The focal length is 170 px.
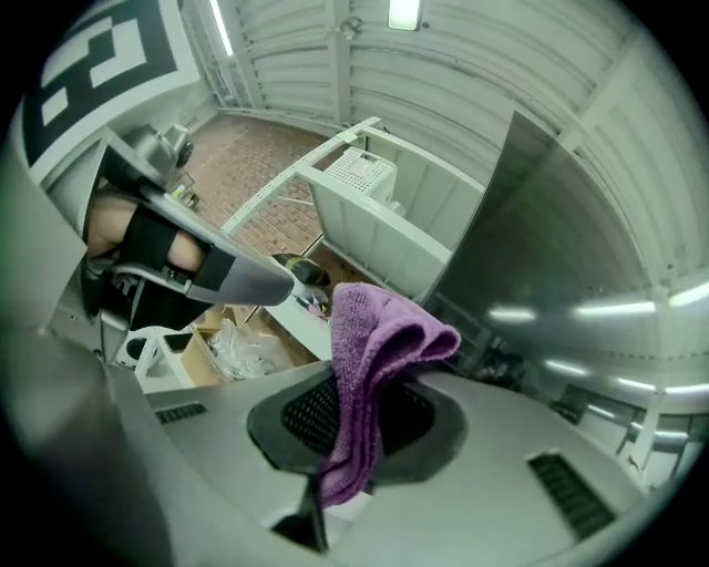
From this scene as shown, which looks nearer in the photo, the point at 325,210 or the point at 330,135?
the point at 325,210

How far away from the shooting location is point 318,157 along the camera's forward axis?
0.610 meters

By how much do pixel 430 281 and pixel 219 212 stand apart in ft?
6.356

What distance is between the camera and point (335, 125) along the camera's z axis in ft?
4.887

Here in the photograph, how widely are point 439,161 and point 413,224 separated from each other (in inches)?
19.38

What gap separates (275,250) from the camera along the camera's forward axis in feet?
3.901

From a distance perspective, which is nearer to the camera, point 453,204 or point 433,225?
point 453,204

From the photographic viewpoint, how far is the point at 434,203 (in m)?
0.828

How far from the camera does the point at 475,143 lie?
41.54 inches

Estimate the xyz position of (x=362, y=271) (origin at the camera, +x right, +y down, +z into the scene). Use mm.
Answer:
(34, -56, 1098)

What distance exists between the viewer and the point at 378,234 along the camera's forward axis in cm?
66.8

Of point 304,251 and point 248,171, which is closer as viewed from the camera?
point 304,251

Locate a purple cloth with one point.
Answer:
(365, 364)

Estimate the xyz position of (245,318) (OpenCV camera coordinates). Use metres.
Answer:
(-0.770, 0.262, 1.006)

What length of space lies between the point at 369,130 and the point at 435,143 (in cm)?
114.9

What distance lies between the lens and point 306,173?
1.869 feet

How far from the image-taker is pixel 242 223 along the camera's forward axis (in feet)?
1.710

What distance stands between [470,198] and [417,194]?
11.86 inches
